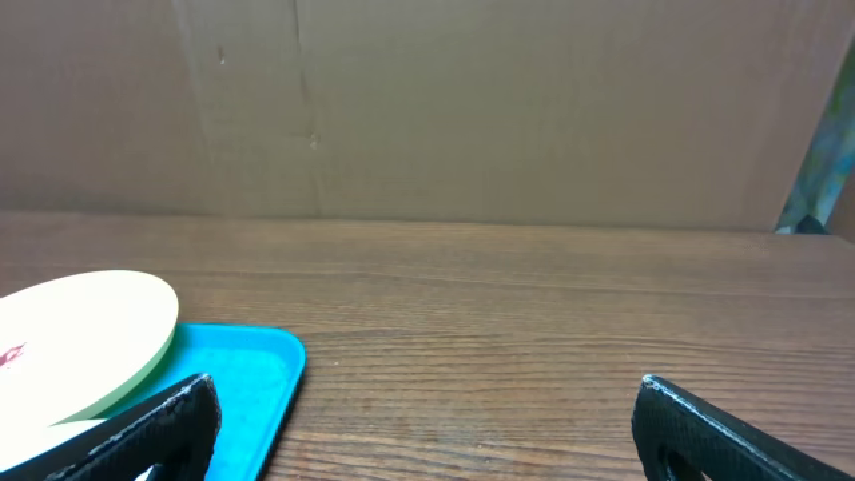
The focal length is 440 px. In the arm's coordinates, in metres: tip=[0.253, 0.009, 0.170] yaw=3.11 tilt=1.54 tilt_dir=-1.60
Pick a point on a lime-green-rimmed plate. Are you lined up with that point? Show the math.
Lime-green-rimmed plate: pixel (80, 334)
Where the gripper would land if it went straight down: below the picture
Gap right in the picture ≈ -0.301 m
Gap up in the picture ≈ 0.227 m
Picture right, in the arm's axes = (cos(yaw), sin(yaw)) = (cos(3.11), sin(3.11)) = (-1.000, 0.032)
Picture up, in the arm's axes = (-sin(yaw), cos(yaw)) = (-0.032, -1.000)
Move = gap right × picture right + gap up × picture up = -0.301 × (-1.000, 0.032) + 0.227 × (-0.032, -1.000) = (0.294, -0.237) m
New position = tip + move = (0.253, 0.009) + (0.294, -0.237) = (0.547, -0.228) m
Distance to move = √(0.294² + (-0.237)²) = 0.378 m
Lined up (within 0.02 m)? 0.378 ≥ 0.02, so no
